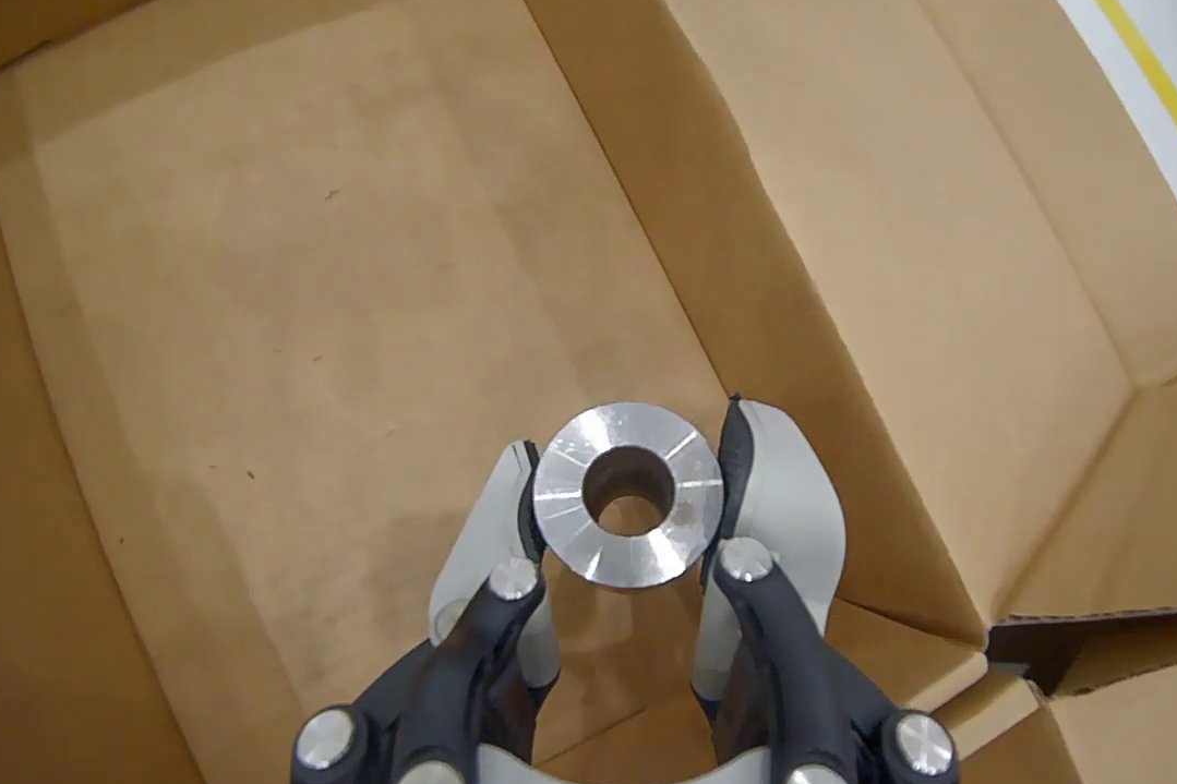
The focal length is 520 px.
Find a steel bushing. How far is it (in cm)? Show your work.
Position in the image: (627, 554)
Edges: (533, 496), (723, 496)
Size in the image = 723 − 533 = 190 px
Real size ≈ 4.0 cm
Distance = focal length × real size / size in the image = 520 × 4.0 / 190 = 10.9 cm
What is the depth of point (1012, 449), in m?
0.14
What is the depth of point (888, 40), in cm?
19.0
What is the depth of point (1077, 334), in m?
0.21
